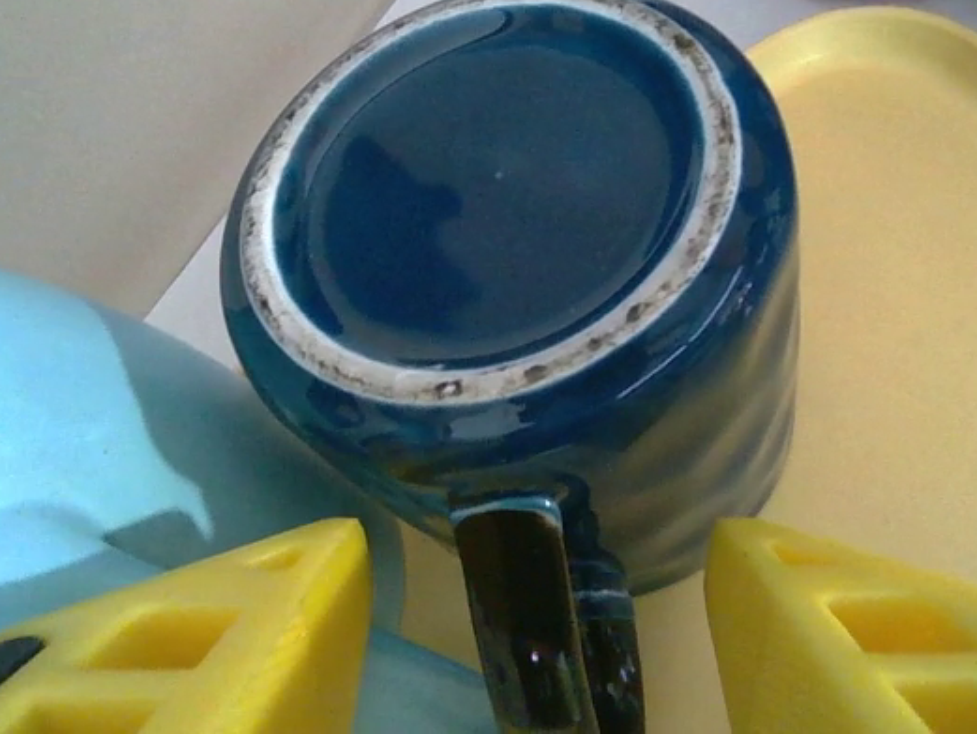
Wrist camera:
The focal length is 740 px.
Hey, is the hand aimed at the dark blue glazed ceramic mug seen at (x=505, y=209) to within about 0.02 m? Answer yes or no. No.
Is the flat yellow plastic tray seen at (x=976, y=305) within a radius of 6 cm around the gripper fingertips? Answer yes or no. No.
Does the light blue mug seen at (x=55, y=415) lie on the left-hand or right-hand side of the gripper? Left.
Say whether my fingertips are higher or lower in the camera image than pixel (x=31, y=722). Higher.
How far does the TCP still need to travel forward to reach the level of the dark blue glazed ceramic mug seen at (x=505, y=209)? 2.6 cm.
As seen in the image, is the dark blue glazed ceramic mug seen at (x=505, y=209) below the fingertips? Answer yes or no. No.
